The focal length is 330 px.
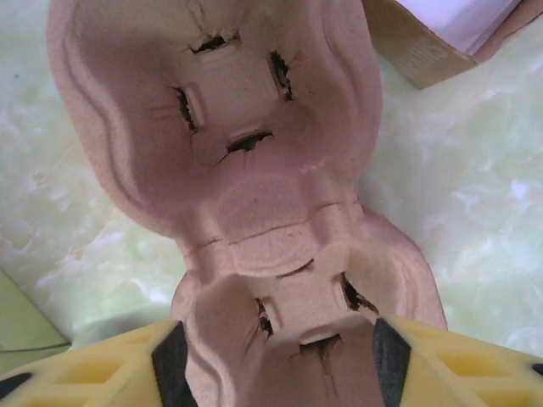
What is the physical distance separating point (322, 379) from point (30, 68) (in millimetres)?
233

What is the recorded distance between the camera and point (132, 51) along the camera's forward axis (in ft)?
0.414

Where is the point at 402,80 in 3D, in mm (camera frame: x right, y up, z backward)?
(68, 66, -175)

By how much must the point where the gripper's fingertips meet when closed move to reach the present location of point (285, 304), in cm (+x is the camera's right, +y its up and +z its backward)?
(0.4, -1.6, -7.9)

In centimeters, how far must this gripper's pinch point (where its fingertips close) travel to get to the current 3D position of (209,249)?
4.7

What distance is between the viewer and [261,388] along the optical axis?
15.5 cm

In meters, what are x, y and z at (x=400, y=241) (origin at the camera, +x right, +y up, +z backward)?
(0.047, -0.014, -0.123)

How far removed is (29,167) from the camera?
0.199 metres

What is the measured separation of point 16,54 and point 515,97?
0.276 m

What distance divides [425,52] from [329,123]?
0.168 ft

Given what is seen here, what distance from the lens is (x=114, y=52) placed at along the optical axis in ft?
0.398

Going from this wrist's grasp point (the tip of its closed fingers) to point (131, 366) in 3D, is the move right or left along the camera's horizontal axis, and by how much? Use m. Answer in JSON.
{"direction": "left", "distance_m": 0.030}

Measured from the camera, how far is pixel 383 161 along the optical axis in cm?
18.4

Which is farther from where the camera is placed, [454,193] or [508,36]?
[454,193]

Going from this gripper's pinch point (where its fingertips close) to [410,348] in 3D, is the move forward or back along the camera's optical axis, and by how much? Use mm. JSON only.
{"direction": "back", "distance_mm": 23}

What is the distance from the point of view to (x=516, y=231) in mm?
187

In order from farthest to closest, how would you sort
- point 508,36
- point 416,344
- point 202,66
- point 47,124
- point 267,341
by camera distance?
point 47,124 → point 267,341 → point 202,66 → point 508,36 → point 416,344

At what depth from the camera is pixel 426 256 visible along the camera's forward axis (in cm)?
19.4

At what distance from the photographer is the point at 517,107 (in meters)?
0.174

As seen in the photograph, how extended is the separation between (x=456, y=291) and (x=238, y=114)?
0.534 ft

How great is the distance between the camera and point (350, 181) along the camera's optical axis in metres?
0.115

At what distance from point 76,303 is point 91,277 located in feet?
0.073

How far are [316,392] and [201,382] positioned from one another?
57 millimetres

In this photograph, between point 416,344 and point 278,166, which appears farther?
point 278,166

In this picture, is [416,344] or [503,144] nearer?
[416,344]

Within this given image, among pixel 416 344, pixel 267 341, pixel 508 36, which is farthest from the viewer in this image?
pixel 267 341

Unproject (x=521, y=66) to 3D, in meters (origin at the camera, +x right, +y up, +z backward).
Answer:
(0.128, 0.071, -0.170)
